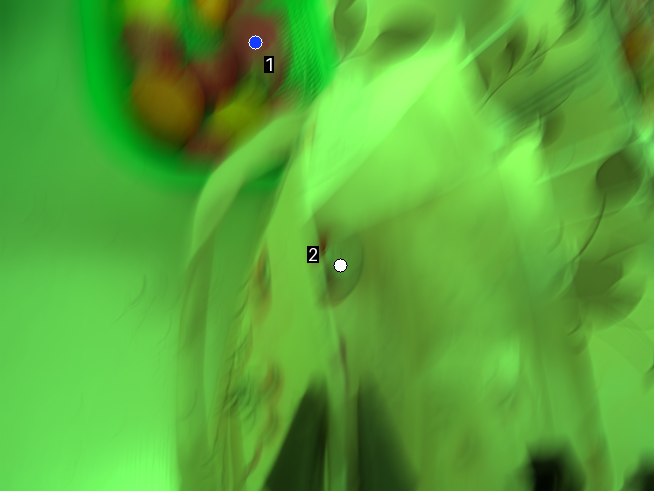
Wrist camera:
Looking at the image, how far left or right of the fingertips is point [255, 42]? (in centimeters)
About 9.5 cm to the left, I think.
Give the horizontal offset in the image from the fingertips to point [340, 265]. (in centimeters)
0.4 cm to the right, approximately.
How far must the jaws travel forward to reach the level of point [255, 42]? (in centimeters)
Approximately 33.3 cm.
